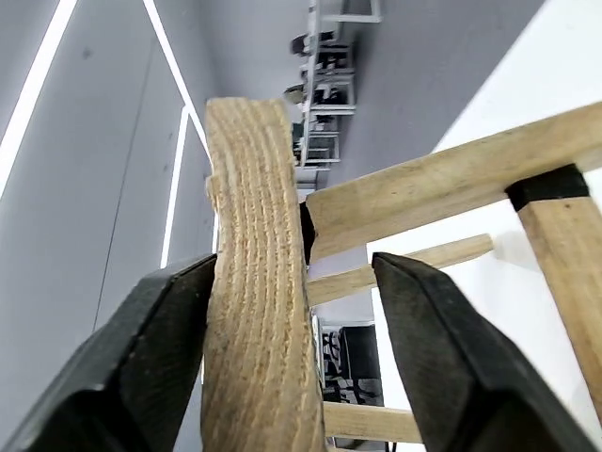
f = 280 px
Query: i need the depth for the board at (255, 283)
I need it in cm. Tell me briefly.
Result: Close to 8.0 centimetres.
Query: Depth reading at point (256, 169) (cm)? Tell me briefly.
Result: Estimated at 9.7 centimetres.
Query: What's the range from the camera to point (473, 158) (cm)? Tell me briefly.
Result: Around 9.9 centimetres.
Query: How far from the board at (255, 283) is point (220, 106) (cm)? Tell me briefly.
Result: It's about 6.9 centimetres.
